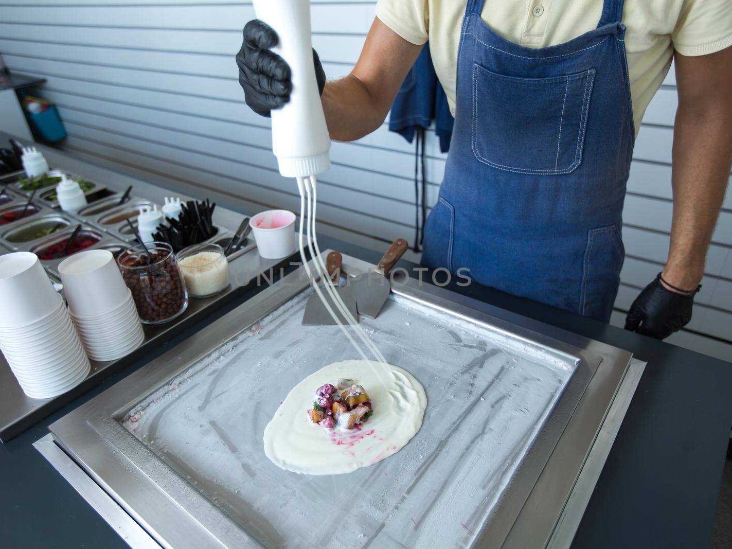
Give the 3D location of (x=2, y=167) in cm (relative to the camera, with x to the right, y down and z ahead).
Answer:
(-167, -49, 218)

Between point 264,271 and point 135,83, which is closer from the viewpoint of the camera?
point 264,271

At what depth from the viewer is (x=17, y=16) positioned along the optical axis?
4.06m

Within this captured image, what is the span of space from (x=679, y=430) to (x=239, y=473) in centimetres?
81

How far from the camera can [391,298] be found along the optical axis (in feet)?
4.15

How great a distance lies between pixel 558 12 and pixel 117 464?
1.32 meters

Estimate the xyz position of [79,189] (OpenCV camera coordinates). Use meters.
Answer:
(-1.08, -0.32, 1.81)

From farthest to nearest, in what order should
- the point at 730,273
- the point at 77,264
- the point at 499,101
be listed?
the point at 730,273 > the point at 499,101 > the point at 77,264

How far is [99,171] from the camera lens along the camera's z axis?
2153 millimetres

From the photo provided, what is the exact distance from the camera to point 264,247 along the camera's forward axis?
144 cm

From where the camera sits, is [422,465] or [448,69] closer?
[422,465]

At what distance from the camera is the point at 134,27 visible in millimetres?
3301

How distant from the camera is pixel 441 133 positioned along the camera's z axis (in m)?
2.27

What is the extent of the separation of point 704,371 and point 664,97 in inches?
49.3

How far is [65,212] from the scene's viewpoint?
179 cm

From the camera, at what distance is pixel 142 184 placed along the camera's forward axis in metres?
2.02

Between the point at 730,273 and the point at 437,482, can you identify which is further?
the point at 730,273

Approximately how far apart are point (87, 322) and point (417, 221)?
76.5 inches

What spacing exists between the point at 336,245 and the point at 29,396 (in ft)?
2.97

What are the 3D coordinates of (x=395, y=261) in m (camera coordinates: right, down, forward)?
(0.08, -0.03, 1.32)

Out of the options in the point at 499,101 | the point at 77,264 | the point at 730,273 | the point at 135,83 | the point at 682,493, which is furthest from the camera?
the point at 135,83

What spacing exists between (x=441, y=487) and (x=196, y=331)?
72 cm

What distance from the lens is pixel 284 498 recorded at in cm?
81
